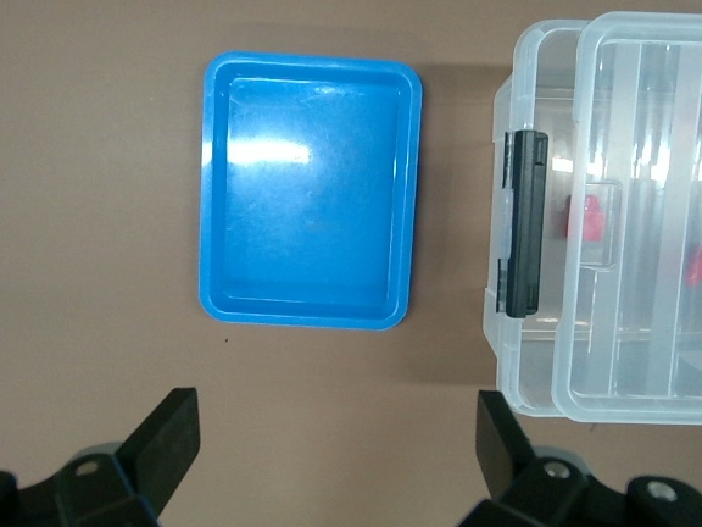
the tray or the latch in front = the latch
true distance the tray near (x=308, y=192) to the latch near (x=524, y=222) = 27.9 cm
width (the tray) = 26.3 cm
